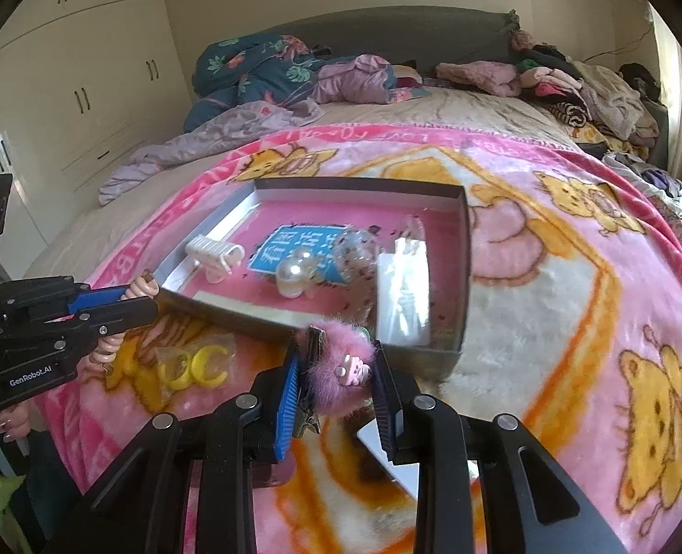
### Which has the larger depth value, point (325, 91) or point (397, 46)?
It would be point (397, 46).

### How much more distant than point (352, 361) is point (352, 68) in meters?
Something like 0.869 metres.

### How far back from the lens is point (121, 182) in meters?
It's about 0.754 metres away.

